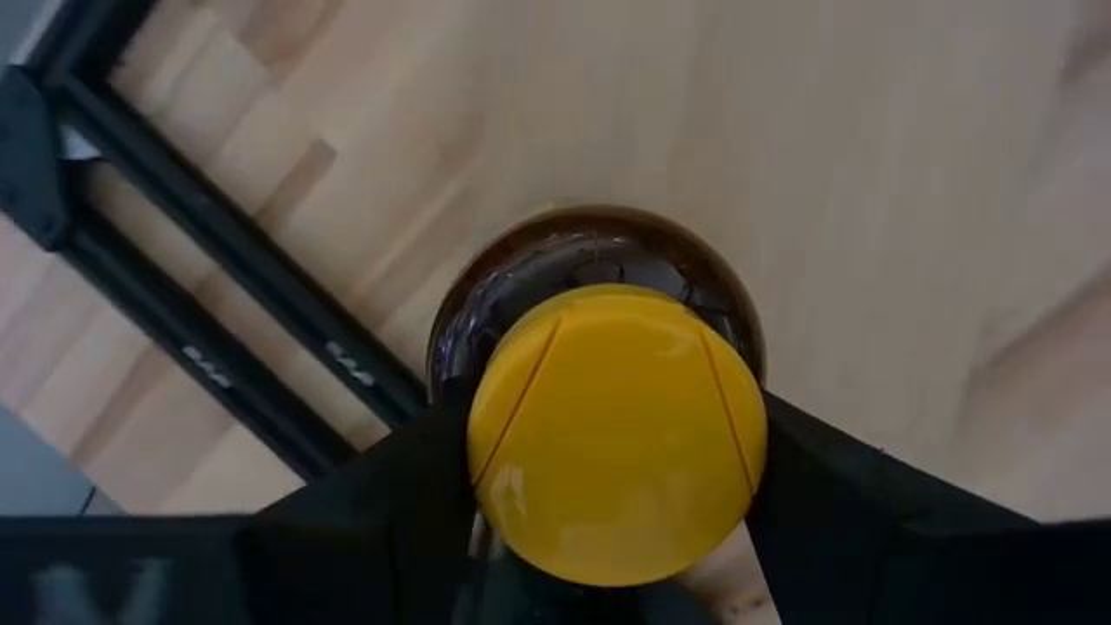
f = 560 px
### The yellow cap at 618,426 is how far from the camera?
3.2 in

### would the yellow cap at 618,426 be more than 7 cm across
No

